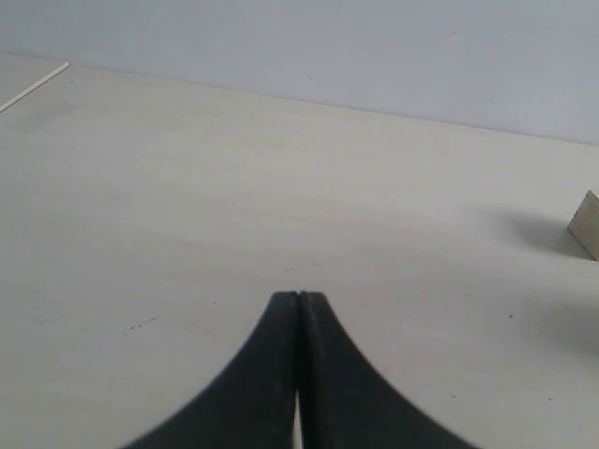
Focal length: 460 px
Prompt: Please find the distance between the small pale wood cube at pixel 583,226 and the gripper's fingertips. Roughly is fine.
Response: Roughly 45 centimeters.

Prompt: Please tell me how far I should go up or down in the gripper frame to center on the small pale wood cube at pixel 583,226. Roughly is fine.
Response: 11 centimeters down.

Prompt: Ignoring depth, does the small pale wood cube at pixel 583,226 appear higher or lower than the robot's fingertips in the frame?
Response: Higher.

